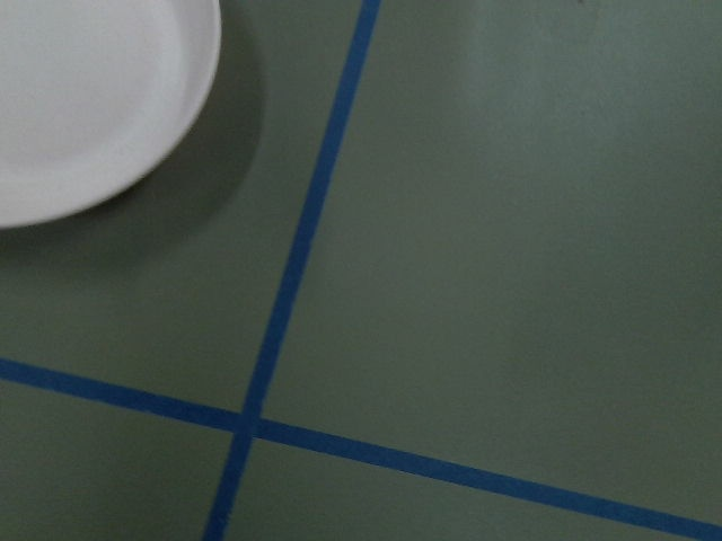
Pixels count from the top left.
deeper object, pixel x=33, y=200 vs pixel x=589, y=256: pixel x=589, y=256
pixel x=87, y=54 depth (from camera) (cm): 27.8
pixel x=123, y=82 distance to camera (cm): 27.8
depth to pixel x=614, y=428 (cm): 29.8
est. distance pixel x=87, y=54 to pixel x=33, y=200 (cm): 8.3
